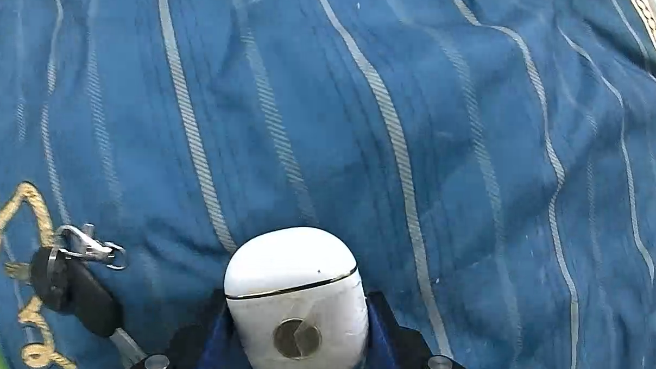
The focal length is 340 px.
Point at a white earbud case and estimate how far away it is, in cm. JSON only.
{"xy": [297, 306], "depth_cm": 10.1}
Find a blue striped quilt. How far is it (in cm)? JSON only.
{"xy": [354, 60], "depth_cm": 12.4}
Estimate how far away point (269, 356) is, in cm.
10.3
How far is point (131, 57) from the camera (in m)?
0.142
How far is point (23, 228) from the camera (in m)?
0.143
